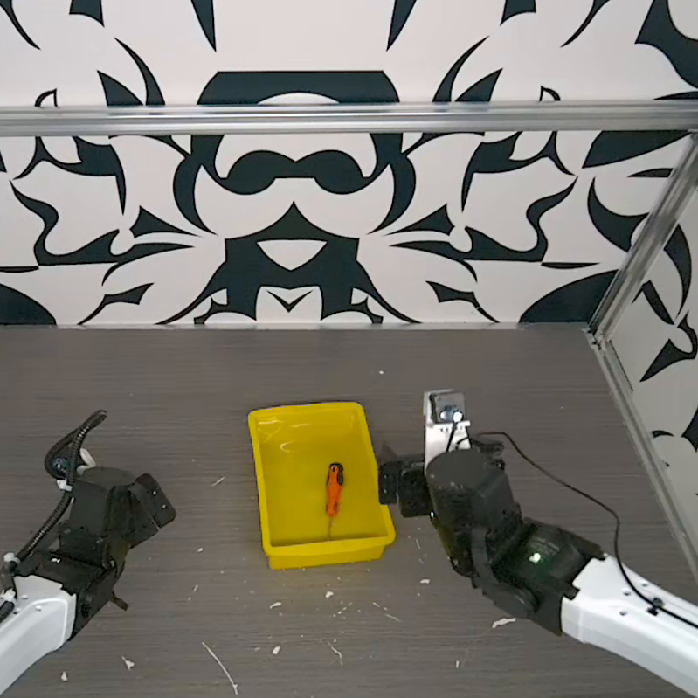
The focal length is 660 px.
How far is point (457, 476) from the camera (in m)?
0.588
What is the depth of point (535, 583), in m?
0.554
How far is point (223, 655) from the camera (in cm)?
85.9
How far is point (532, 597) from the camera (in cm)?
56.1
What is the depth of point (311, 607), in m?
0.902
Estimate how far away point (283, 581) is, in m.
0.924
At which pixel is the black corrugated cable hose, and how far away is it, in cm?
(4, 596), 57.9 cm
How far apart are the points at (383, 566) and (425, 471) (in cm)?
36.9
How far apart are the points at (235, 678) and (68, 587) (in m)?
0.327
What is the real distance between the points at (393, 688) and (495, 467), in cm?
39.9
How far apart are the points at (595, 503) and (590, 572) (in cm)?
13.7
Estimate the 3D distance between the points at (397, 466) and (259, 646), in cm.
32.3
